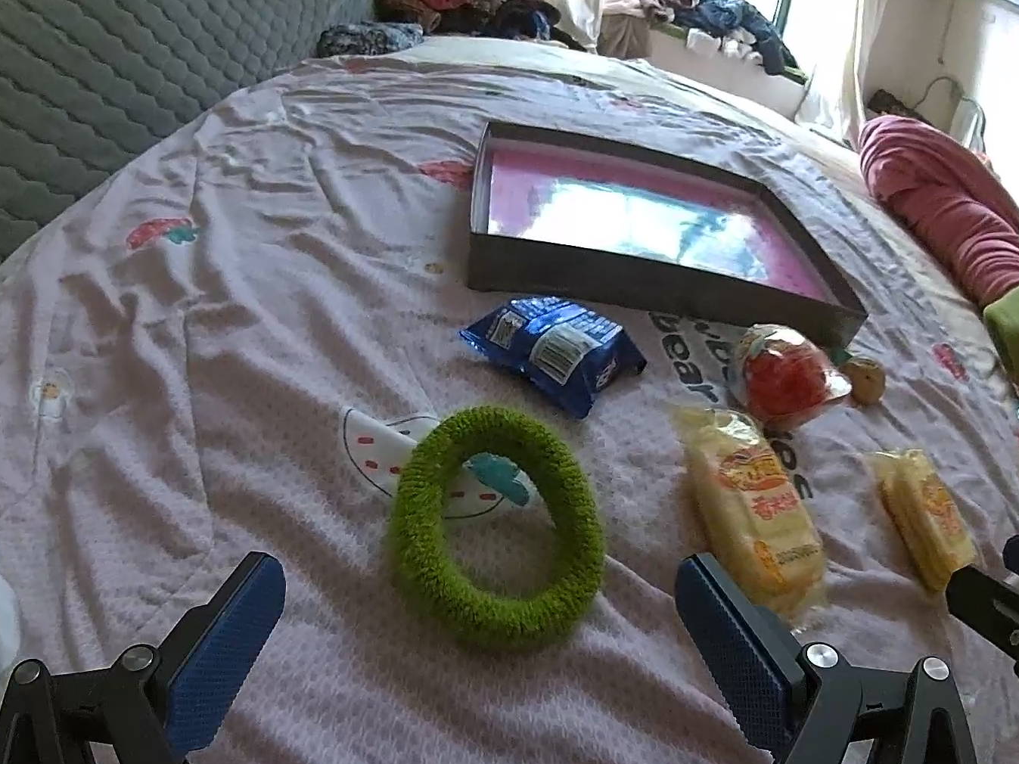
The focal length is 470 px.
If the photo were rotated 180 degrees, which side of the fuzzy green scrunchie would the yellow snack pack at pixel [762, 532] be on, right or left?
Left.
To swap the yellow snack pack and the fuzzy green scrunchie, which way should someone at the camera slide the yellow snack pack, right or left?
Left.
